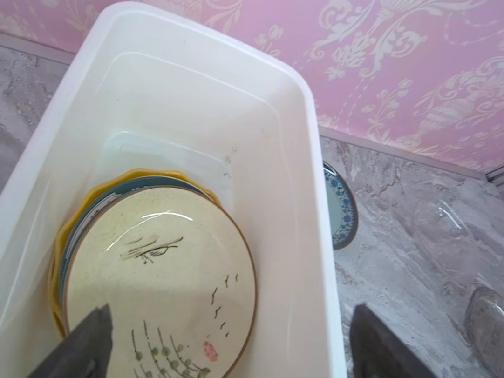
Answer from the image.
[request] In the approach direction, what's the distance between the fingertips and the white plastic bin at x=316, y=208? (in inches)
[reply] 6.1 in
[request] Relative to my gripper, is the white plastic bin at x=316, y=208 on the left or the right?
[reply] right
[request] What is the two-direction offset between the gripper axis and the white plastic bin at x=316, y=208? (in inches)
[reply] 2.9 in to the right, 3.1 in down
